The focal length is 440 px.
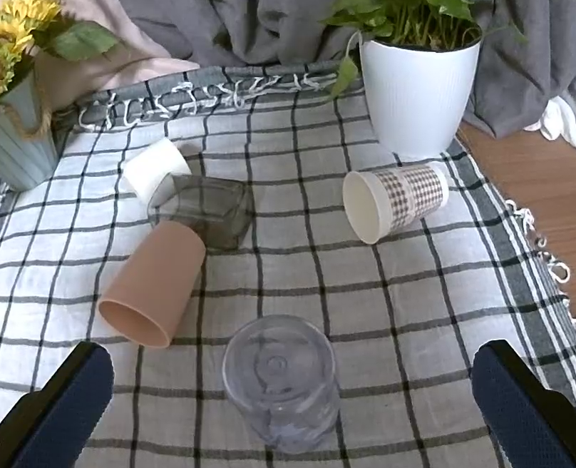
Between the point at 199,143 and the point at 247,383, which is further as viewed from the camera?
the point at 199,143

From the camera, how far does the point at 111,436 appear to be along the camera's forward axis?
334 millimetres

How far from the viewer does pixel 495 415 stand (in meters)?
0.093

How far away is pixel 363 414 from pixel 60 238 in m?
0.409

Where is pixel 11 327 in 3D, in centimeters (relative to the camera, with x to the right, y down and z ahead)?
(-31.2, 10.7, 41.7)

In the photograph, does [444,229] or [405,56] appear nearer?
[405,56]

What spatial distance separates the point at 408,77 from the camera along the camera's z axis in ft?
1.408

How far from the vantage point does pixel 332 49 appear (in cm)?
61.1

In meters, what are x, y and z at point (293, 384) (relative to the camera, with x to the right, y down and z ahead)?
(0.003, 0.084, 0.236)

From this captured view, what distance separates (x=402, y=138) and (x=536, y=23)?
0.219 meters

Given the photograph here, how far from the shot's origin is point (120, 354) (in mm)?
389

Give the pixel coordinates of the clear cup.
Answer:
[281, 388]

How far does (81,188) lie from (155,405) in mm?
340

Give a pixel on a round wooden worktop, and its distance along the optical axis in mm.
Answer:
(570, 227), 427 mm

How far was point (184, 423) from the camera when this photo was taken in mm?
340

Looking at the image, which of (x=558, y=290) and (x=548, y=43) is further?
(x=548, y=43)

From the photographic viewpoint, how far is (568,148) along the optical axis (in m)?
0.513

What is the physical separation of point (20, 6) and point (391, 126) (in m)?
0.495

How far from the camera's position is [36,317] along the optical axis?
0.424 metres
